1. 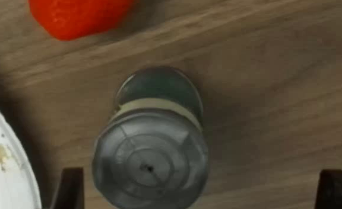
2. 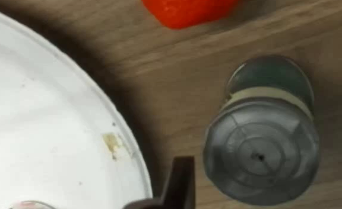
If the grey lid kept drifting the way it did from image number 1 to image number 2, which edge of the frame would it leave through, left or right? right
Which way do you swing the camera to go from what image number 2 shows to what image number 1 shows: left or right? right
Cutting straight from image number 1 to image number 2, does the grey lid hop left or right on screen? right
